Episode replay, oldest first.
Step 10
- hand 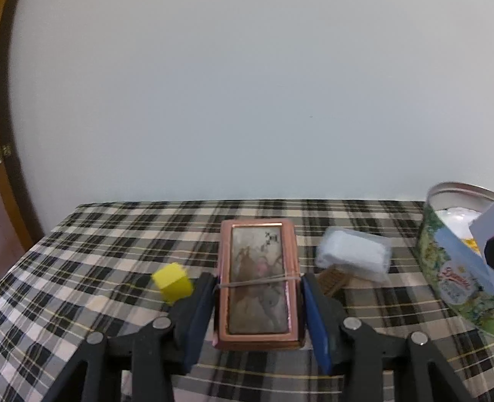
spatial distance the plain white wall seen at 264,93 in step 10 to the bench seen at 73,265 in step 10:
0.384 m
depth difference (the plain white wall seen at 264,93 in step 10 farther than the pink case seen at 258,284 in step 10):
0.227 m
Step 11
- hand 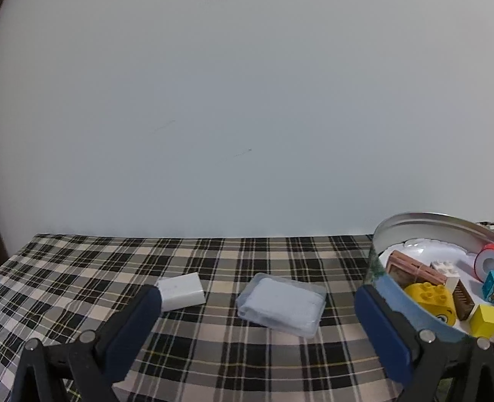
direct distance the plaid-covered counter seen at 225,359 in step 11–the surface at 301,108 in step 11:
0.319 m
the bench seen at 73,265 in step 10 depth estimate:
0.262 m
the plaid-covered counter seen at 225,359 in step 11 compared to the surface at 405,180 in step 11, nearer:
the plaid-covered counter seen at 225,359 in step 11
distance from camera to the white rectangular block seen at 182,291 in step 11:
0.223 m
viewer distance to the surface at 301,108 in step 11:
0.311 m
